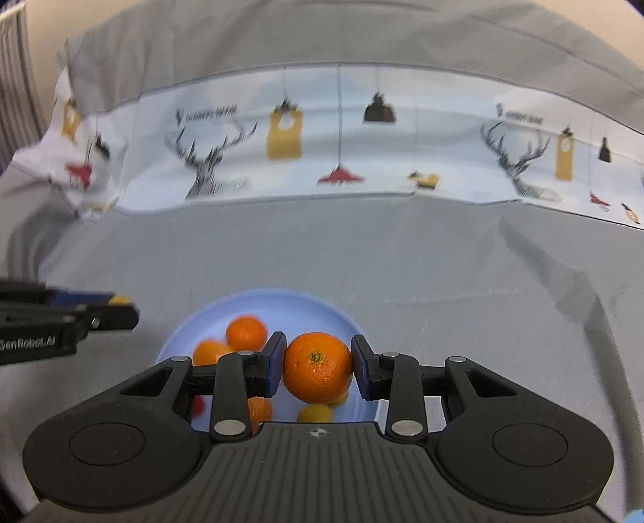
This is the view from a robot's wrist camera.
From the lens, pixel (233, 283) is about 0.347m away.
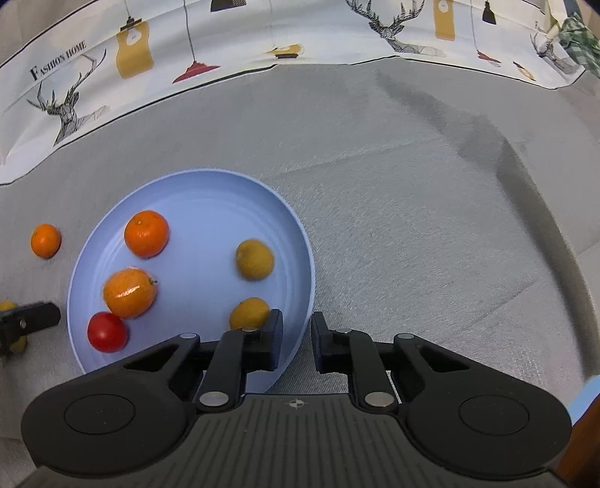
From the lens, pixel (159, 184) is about 0.222m away.
